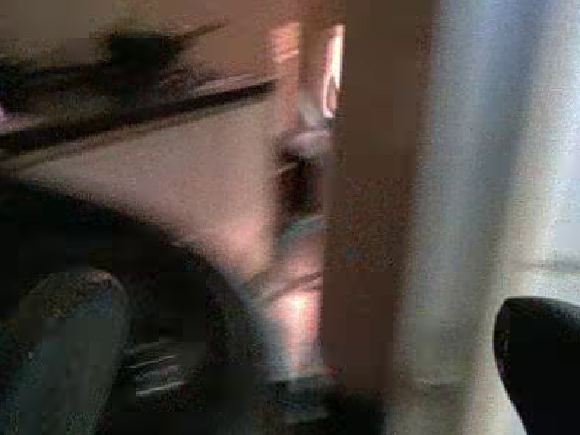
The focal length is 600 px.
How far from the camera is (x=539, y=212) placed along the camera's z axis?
277 mm

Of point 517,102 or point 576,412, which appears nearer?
point 576,412

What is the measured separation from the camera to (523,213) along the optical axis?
279mm

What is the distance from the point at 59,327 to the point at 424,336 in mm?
269

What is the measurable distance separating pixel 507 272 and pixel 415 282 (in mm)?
44

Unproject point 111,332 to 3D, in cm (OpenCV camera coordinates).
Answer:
(-2.9, 1.9, 9.5)

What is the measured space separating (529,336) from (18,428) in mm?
75

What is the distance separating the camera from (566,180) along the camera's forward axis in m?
0.268

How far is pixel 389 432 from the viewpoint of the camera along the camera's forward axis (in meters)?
0.352

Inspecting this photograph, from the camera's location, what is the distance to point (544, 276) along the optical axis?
0.942 ft

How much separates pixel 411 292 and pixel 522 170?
0.083 m

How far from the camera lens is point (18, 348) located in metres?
0.069

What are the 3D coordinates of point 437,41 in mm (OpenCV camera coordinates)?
(64, -77, 268)

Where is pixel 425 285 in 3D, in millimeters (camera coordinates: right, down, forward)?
(69, 35, 307)

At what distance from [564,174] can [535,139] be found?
2.0cm

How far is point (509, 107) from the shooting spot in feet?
0.865

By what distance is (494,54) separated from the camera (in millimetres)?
258

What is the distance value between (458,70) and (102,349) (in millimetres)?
220

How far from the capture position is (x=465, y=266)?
0.297 meters
